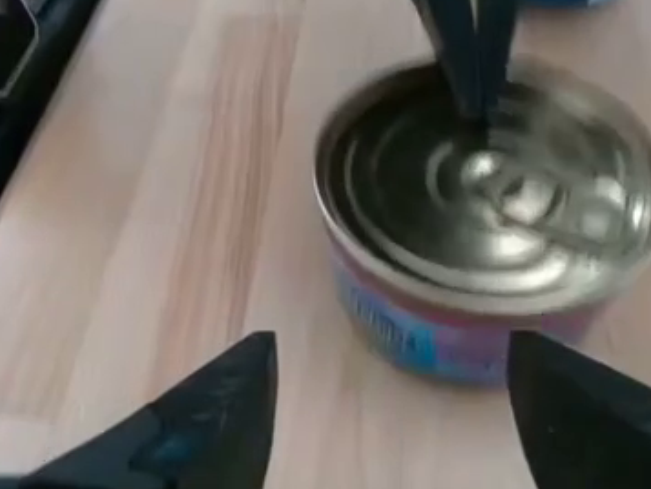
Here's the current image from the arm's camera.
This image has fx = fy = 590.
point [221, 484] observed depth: 74 millimeters
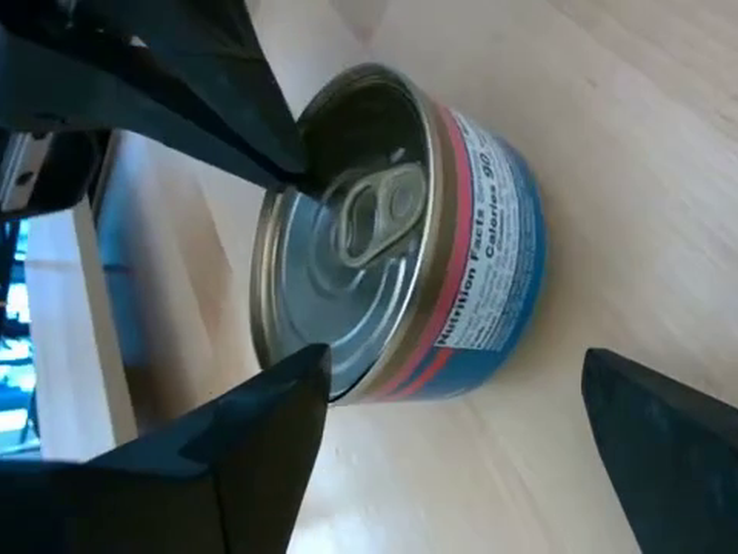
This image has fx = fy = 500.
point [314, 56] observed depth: 216 millimeters
